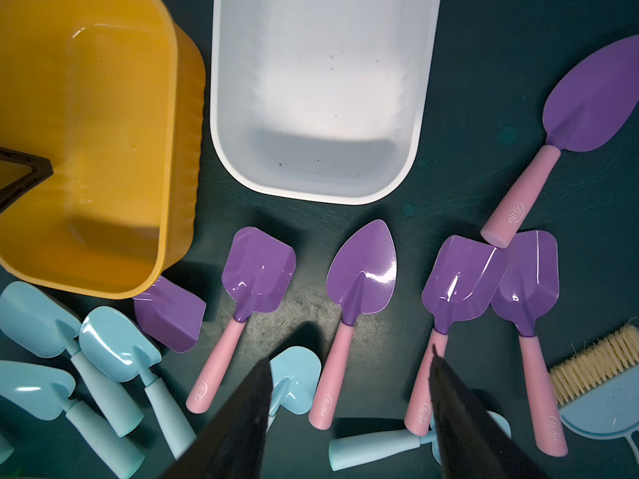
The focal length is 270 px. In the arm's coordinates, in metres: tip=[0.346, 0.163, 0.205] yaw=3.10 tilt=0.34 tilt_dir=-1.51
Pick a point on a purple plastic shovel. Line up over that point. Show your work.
Purple plastic shovel: at (591, 102)
Spot straight below the gripper: (353, 256)
Error right in the picture ~ 0.221 m
Error up in the picture ~ 0.142 m
Picture right, in the arm's axes = (cos(yaw), sin(yaw)) = (cos(3.10), sin(3.10)) = (-0.999, 0.042)
Picture up, in the arm's axes = (-sin(yaw), cos(yaw)) = (-0.042, -0.999)
Move = error right * picture right + error up * picture up = 0.221 * (-0.999, 0.042) + 0.142 * (-0.042, -0.999) = (-0.227, -0.133) m
Goal = tip + move = (0.346, 0.163) + (-0.227, -0.133) = (0.119, 0.030) m
Length of the move = sqrt((-0.227)**2 + (-0.133)**2) = 0.263 m
Lined up before moving (within 0.02 m)? 0.263 >= 0.02, so no
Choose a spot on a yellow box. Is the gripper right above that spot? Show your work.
Yellow box: at (88, 72)
Spot straight below the gripper: (353, 256)
Error right in the picture ~ -0.267 m
Error up in the picture ~ 0.169 m
Picture right, in the arm's axes = (cos(yaw), sin(yaw)) = (cos(3.10), sin(3.10)) = (-0.999, 0.042)
Picture up, in the arm's axes = (-sin(yaw), cos(yaw)) = (-0.042, -0.999)
Move = error right * picture right + error up * picture up = -0.267 * (-0.999, 0.042) + 0.169 * (-0.042, -0.999) = (0.260, -0.180) m
Goal = tip + move = (0.346, 0.163) + (0.260, -0.180) = (0.606, -0.017) m
Length of the move = sqrt(0.260**2 + (-0.180)**2) = 0.316 m
Lined up (within 0.02 m)? 0.316 >= 0.02, so no
